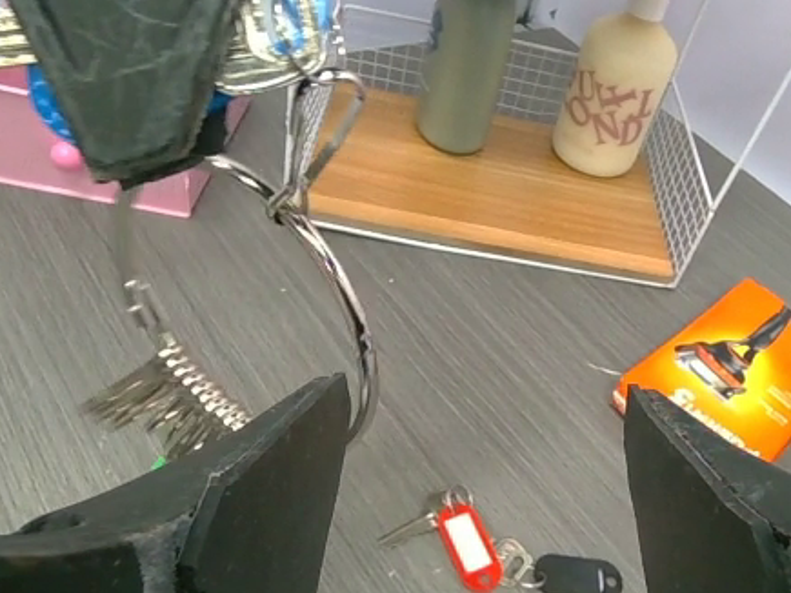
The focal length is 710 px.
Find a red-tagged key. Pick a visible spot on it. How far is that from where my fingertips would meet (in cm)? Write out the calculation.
Where the fingertips would meet: pixel (482, 402), depth ≈ 14.9 cm
Red-tagged key: pixel (470, 548), depth ≈ 36.4 cm
Ahead = object depth - fingertip depth = 36.4 - 14.9 = 21.5 cm
Right of the fingertips ≈ -1.0 cm
Down from the fingertips ≈ 10.1 cm
Straight-line distance = √(ahead² + right² + down²) = √(21.5² + (-1.0)² + 10.1²) = 23.8 cm
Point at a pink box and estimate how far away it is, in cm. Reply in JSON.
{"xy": [2, 142], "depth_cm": 45.0}
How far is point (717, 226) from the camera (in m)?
0.635
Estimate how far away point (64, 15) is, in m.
0.097
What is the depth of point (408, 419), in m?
0.417
